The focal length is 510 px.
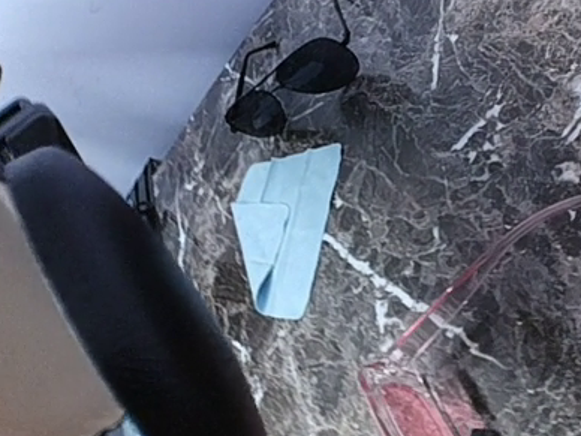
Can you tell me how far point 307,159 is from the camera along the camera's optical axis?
0.407 m

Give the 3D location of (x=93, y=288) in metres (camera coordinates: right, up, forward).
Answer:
(-0.024, -0.008, 0.059)

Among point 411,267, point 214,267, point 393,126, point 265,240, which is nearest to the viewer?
point 411,267

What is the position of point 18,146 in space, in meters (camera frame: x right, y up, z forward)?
(-0.091, 0.023, 0.155)

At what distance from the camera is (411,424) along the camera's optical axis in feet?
0.804

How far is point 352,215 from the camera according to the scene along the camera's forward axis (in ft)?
1.117

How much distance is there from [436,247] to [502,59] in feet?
0.400

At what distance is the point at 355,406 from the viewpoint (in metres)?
0.279

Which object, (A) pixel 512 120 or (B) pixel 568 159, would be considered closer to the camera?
(B) pixel 568 159

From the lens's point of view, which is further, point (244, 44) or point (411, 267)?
point (244, 44)

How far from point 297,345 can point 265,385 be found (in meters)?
0.040

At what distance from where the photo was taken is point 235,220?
1.522 ft

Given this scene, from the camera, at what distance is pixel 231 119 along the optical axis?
1.483ft

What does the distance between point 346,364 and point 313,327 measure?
0.043 metres

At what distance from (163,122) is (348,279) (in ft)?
1.599

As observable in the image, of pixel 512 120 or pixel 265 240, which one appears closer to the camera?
pixel 512 120

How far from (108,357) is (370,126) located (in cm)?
32.2

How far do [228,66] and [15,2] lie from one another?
0.301m

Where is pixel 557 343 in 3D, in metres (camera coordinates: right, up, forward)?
(0.115, -0.056, 0.199)

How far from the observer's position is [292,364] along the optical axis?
0.334m

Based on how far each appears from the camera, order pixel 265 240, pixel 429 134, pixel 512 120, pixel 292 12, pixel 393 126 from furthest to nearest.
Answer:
pixel 292 12, pixel 265 240, pixel 393 126, pixel 429 134, pixel 512 120

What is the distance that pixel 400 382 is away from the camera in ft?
0.853

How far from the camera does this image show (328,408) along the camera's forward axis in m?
0.295
